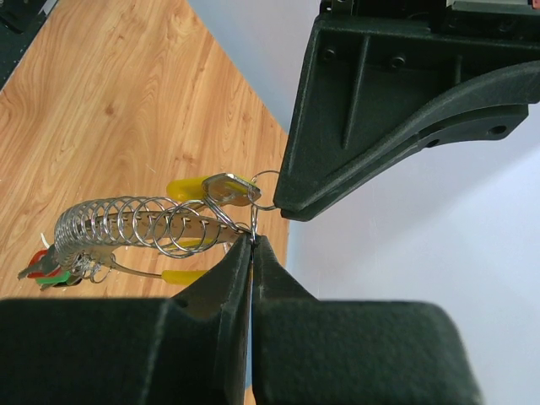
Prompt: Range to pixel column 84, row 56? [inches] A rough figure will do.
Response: about 18 inches

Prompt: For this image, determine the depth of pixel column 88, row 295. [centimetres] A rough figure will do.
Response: about 41 centimetres

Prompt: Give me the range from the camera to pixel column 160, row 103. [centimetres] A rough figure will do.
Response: about 57 centimetres

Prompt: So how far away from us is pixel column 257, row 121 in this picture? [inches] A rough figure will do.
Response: about 35 inches

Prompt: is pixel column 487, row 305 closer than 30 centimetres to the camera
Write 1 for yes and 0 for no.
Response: 0

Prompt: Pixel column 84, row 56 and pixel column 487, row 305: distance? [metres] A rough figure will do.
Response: about 0.85 metres

